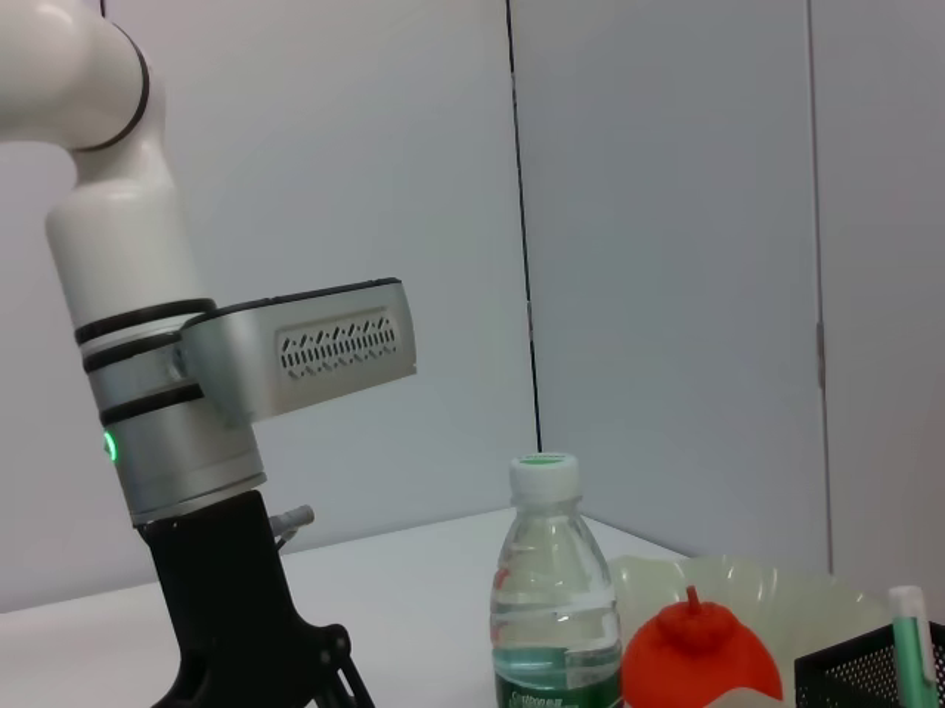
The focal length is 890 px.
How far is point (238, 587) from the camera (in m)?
0.374
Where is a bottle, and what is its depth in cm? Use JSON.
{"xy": [550, 605], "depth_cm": 39.5}
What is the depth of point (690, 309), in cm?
76.4
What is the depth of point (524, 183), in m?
0.979
